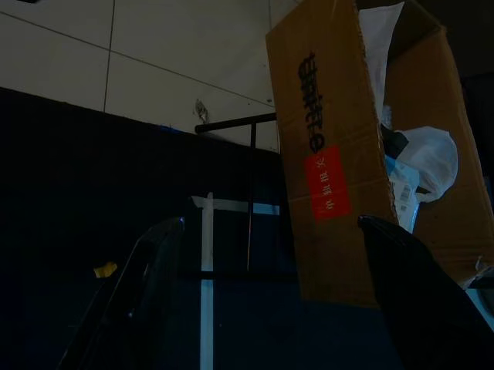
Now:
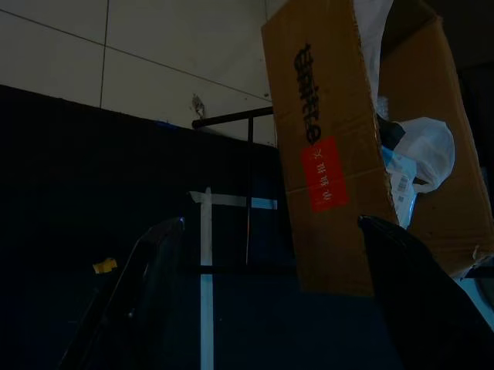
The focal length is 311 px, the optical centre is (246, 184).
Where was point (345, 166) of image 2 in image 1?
[348, 175]
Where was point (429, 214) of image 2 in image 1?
[431, 223]
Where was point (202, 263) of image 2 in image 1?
[203, 268]
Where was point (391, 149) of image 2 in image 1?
[394, 158]
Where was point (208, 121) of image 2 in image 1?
[211, 126]
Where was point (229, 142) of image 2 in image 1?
[232, 147]
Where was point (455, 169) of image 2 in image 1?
[458, 179]
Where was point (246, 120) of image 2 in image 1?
[249, 126]
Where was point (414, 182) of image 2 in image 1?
[417, 191]
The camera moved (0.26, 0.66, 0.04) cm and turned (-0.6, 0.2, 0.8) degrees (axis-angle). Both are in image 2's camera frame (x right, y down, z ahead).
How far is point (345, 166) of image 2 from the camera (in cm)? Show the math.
Match in image 1: (348, 175)
Lens distortion: small
Without the rotation = (348, 175) rotated by (0.6, -0.2, -0.8) degrees = (347, 170)
Shift in y = 170 − 166 = 4 px, too small to triangulate
Estimated depth ≈ 42.4 cm
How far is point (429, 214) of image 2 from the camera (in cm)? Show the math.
Match in image 1: (431, 223)
Lens distortion: small
Without the rotation = (431, 223) rotated by (0.6, -0.2, -0.8) degrees = (430, 217)
Shift in y = 217 − 214 = 3 px, too small to triangulate
Estimated depth ≈ 61.1 cm
